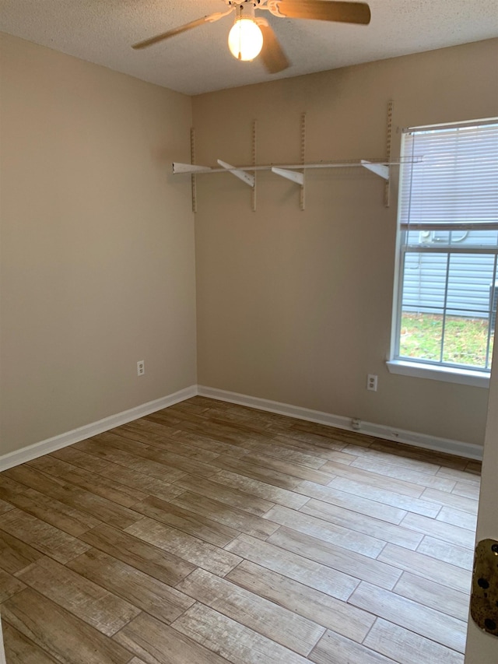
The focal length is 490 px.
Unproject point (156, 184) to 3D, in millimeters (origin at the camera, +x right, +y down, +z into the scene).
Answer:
(-760, -1209, 4008)

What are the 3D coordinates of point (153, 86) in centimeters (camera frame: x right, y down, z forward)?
(-76, -195, 389)

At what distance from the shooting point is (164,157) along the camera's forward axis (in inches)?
160

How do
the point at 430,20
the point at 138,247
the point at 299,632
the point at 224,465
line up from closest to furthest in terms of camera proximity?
the point at 299,632
the point at 430,20
the point at 224,465
the point at 138,247

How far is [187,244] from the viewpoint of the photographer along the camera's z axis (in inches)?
173

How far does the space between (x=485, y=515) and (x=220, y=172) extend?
4.03 metres

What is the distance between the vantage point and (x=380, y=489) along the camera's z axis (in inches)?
116

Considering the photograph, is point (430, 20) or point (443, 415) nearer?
point (430, 20)

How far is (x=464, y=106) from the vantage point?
3.05 meters

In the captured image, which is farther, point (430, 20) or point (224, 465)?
point (224, 465)

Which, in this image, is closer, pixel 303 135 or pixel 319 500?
pixel 319 500

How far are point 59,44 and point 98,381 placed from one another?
2266mm

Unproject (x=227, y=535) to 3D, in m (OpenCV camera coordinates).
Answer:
(-0.11, 1.03, 2.49)

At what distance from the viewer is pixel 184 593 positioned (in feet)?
6.84

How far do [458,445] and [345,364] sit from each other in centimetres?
96

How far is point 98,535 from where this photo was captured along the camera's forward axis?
8.16 ft

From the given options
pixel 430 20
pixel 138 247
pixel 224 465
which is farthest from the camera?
pixel 138 247

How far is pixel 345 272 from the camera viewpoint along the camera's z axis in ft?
12.0

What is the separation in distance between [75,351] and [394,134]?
2.69 metres

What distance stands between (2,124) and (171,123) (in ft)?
4.95

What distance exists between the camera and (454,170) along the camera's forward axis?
3176 millimetres

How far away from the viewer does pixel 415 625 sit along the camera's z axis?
6.30ft

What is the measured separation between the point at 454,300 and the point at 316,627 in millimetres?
2249
